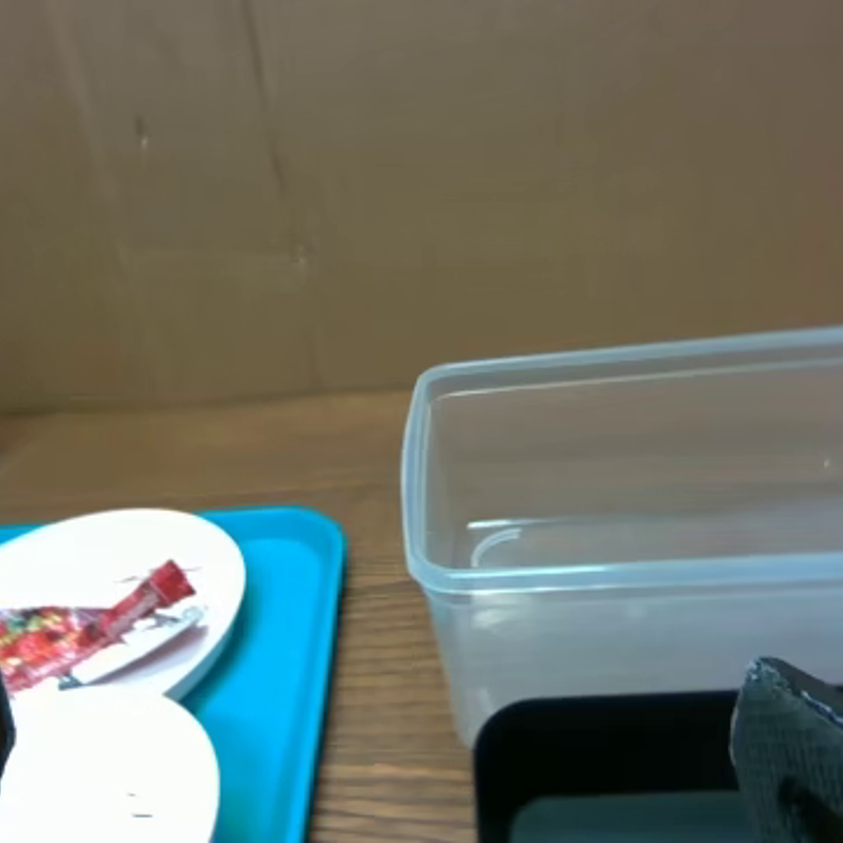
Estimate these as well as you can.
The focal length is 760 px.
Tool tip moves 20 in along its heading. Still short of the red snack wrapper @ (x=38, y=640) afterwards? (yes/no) no
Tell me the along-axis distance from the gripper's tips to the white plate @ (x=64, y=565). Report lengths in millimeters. 288 mm
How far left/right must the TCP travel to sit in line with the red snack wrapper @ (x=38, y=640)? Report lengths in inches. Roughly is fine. left 6 in
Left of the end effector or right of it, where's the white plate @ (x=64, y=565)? left
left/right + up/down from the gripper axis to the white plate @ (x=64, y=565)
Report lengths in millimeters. left 177 mm, down 187 mm
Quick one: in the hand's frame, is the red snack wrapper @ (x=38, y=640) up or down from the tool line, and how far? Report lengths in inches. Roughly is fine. down 7 in
